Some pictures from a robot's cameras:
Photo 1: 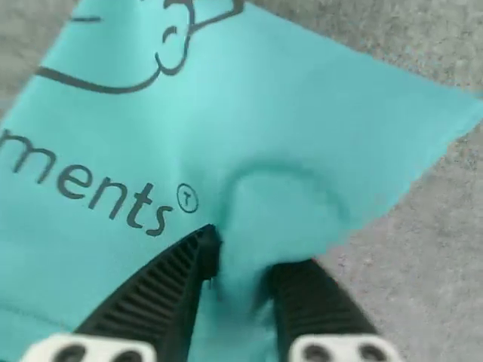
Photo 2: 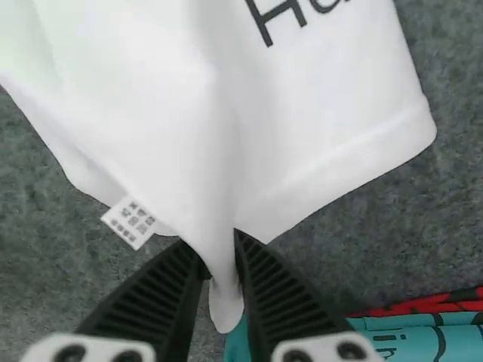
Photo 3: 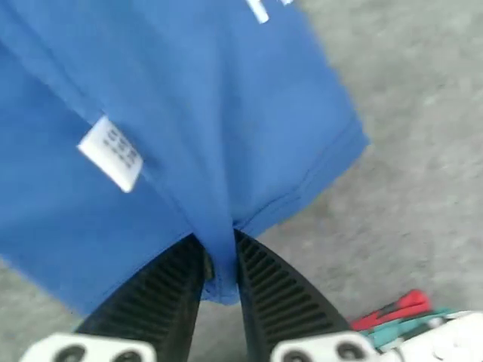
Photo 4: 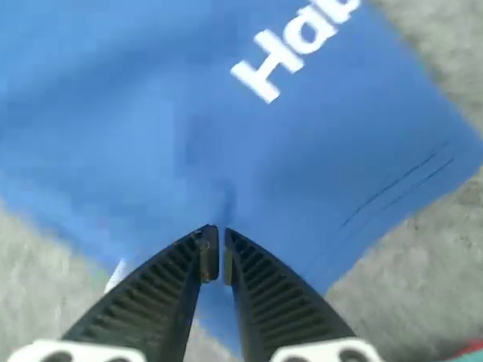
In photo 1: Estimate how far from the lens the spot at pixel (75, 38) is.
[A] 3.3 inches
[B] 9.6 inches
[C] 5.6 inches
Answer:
[C] 5.6 inches
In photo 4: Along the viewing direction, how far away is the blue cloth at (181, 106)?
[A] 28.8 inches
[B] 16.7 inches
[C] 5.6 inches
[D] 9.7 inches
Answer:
[C] 5.6 inches
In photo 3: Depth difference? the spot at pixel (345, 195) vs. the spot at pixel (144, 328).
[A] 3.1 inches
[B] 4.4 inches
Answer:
[B] 4.4 inches
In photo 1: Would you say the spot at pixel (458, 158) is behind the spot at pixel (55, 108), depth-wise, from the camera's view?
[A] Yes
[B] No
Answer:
[A] Yes
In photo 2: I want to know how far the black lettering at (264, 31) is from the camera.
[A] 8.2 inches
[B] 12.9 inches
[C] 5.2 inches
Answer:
[C] 5.2 inches
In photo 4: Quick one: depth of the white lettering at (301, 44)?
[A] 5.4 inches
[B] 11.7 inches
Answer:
[A] 5.4 inches
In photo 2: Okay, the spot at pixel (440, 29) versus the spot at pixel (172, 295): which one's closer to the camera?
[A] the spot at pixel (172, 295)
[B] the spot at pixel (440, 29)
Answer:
[A] the spot at pixel (172, 295)
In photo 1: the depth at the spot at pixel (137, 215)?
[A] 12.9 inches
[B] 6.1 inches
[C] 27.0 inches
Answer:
[B] 6.1 inches
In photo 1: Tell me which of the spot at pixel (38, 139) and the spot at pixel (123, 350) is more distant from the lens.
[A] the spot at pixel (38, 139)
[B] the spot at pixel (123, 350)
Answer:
[A] the spot at pixel (38, 139)
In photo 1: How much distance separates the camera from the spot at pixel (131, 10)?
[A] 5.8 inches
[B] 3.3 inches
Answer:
[A] 5.8 inches
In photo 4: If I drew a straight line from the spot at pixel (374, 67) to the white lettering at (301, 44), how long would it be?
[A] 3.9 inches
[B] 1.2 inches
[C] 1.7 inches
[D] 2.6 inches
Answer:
[B] 1.2 inches
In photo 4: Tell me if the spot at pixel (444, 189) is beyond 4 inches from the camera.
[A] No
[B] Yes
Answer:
[B] Yes
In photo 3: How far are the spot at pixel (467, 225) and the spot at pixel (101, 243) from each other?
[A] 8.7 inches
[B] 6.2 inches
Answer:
[A] 8.7 inches
